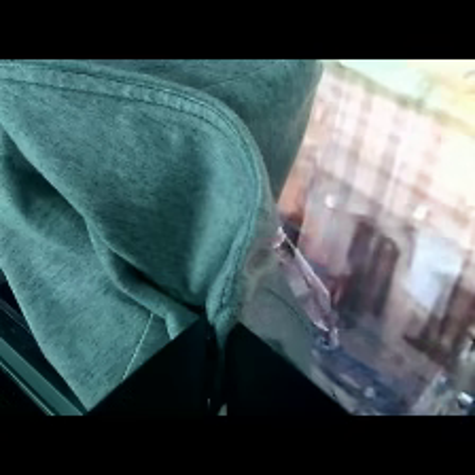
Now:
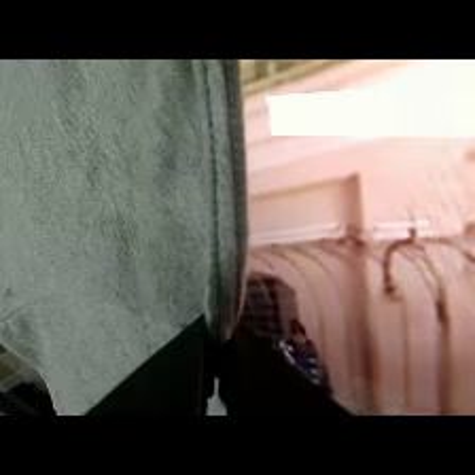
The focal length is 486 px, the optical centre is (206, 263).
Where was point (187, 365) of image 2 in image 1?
on the gripper
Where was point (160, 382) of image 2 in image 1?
on the gripper
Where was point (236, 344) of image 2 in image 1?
on the gripper
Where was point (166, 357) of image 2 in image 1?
on the gripper
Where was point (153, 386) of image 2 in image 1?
on the gripper
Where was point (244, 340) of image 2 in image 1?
on the gripper
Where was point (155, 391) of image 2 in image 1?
on the gripper
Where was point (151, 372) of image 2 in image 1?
on the gripper
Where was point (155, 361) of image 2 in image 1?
on the gripper
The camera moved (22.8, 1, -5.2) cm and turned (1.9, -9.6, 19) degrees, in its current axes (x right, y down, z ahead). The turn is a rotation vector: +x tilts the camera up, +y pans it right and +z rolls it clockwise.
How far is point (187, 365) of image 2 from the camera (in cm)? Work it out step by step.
Match in image 1: it moves with the camera, so can't triangulate
Estimated depth ≈ 12.2 cm
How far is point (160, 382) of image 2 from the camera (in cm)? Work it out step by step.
Match in image 1: it moves with the camera, so can't triangulate
Estimated depth ≈ 11.3 cm
